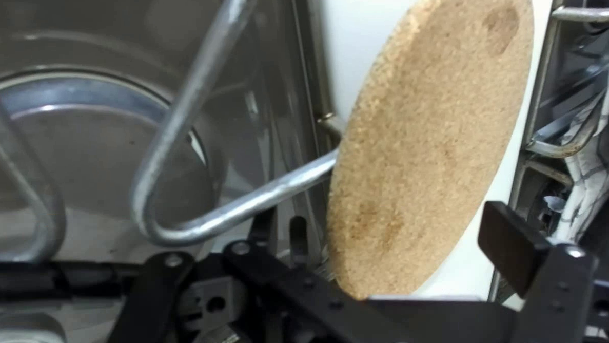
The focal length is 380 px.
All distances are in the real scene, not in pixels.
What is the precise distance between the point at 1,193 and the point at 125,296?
0.053m

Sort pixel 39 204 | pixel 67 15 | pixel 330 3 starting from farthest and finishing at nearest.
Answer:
pixel 330 3
pixel 67 15
pixel 39 204

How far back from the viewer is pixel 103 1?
117 millimetres

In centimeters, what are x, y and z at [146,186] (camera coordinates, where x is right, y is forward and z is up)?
(-4.4, 10.6, -0.4)

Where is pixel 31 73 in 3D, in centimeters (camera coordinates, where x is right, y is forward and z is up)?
(-8.3, 11.5, 3.0)

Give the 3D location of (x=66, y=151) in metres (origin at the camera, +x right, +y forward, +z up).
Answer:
(-0.076, 0.122, 0.007)

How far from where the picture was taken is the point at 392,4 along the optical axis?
16.7cm

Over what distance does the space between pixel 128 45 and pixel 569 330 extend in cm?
14.3

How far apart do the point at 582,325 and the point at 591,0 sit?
27.6cm

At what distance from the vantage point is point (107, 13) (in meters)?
0.119

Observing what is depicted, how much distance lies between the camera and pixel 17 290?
0.097 metres

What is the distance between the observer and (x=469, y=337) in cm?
8.2

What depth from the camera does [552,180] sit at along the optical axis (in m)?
0.370

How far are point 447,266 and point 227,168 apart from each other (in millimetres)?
230

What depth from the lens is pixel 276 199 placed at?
0.137 meters

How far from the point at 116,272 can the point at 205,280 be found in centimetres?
2.6

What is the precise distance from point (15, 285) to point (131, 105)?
0.063m

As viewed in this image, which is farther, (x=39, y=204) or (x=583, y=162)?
(x=583, y=162)

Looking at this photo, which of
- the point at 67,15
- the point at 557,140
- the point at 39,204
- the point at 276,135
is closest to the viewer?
the point at 39,204

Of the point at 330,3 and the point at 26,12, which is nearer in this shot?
the point at 26,12

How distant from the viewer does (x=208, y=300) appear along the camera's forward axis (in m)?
0.112

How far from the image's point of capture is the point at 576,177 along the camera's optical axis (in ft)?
0.945
